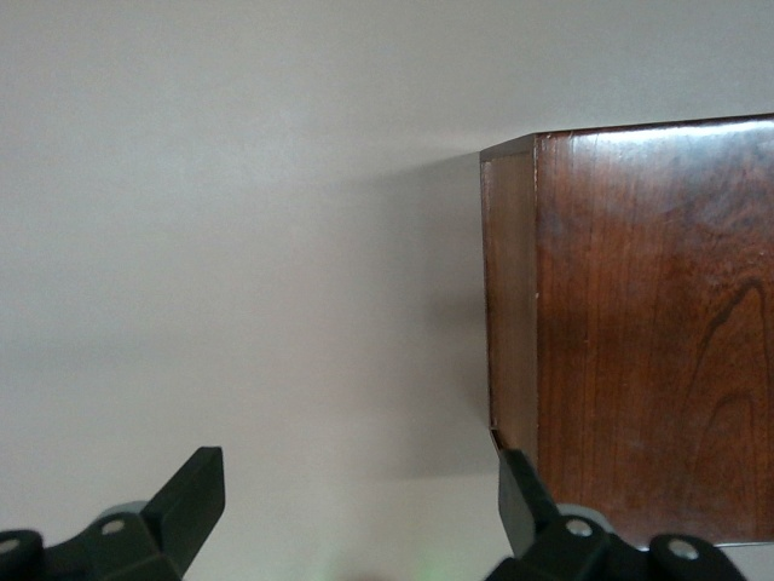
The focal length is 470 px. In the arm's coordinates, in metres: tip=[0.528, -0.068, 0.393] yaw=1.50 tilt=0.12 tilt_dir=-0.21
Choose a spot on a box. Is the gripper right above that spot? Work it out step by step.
Box: pixel (640, 328)
Where the gripper would land: (387, 279)
Error right in the picture ≈ 0.194 m
Error up in the picture ≈ -0.003 m
Picture right, in the arm's axes = (cos(yaw), sin(yaw)) = (cos(1.50), sin(1.50)) = (0.071, 0.997)
Picture up, in the arm's axes = (-sin(yaw), cos(yaw)) = (-0.997, 0.071)
Move = error right · picture right + error up · picture up = 0.194 · (0.071, 0.997) + (-0.003) · (-0.997, 0.071) = (0.017, 0.193) m
New position = tip + move = (0.528, -0.068) + (0.017, 0.193) = (0.545, 0.125) m
Distance to move = √(0.017² + 0.193²) = 0.194 m
Lined up (within 0.02 m)? 0.194 ≥ 0.02, so no
